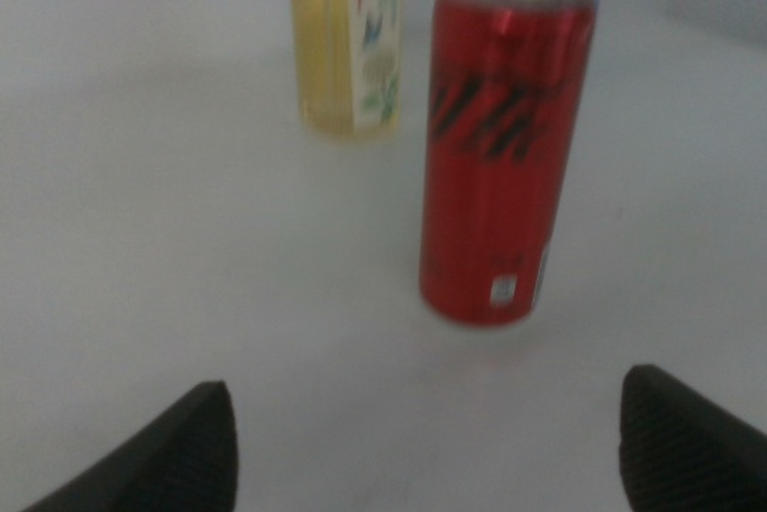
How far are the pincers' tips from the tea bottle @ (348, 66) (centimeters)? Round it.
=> The fingertips are 34 cm from the tea bottle @ (348, 66).
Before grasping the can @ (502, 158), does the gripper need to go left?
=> nope
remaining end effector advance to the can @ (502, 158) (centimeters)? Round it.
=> 12 cm forward.
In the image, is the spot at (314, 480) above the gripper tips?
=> Nope.
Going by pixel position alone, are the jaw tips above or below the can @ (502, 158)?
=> In the shot, the jaw tips are below the can @ (502, 158).
